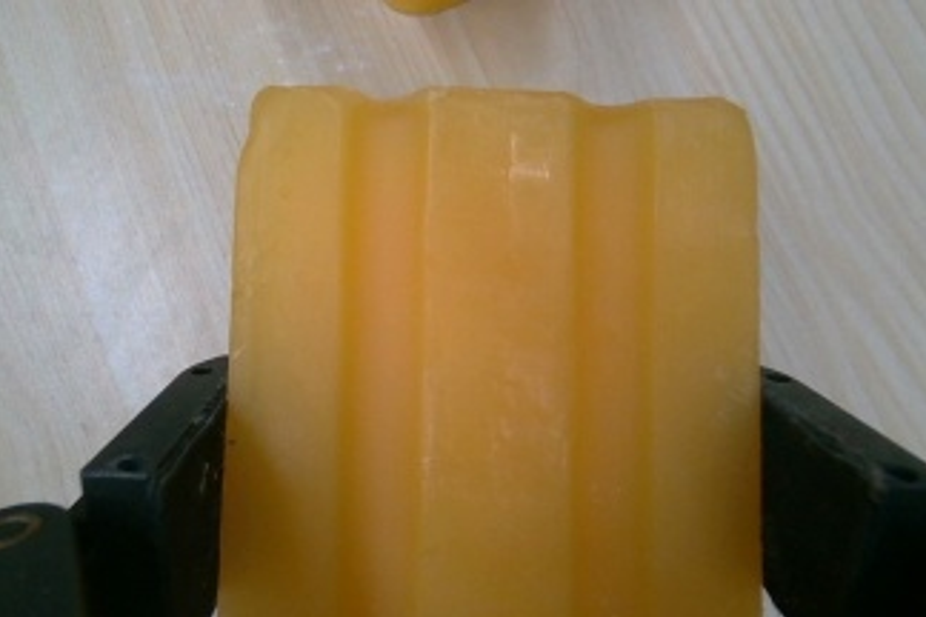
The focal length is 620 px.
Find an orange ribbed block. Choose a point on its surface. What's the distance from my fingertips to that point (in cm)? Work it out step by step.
Where the fingertips would meet: at (464, 390), depth ≈ 11.2 cm
Orange ribbed block: at (490, 487), depth ≈ 7.6 cm
Forward = object depth − fingertip depth = 7.6 − 11.2 = -3.6 cm
Right of the fingertips ≈ 0.0 cm
Down from the fingertips ≈ 0.9 cm
Straight-line distance = √(forward² + right² + down²) = √((-3.6)² + 0.0² + 0.9²) = 3.7 cm
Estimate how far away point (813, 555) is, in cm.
7.2
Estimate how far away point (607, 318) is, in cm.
7.8
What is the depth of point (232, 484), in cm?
7.9
